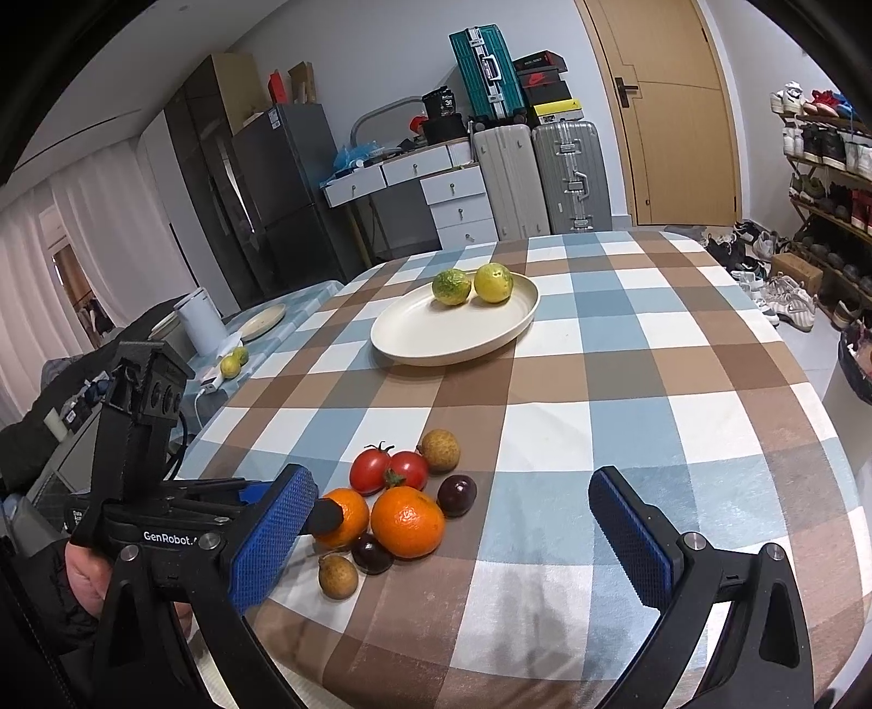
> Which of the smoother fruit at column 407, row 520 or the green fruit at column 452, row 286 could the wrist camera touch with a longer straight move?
the green fruit
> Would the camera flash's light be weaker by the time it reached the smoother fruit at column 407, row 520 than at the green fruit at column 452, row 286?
no
